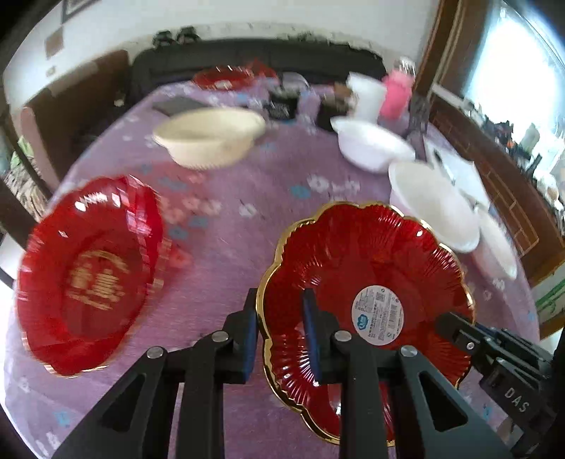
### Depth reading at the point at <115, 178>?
176 millimeters, roughly.

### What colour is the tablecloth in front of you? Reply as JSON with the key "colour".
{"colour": "purple"}

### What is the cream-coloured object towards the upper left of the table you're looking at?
A cream-coloured bowl

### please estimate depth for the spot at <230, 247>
Looks like 203 millimeters.

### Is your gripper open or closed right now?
My gripper is open.

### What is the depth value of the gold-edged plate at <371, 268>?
149 millimeters or so.

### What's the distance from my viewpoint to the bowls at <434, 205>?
261 millimeters.

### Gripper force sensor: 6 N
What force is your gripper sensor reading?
My gripper force sensor is reading 6 N.

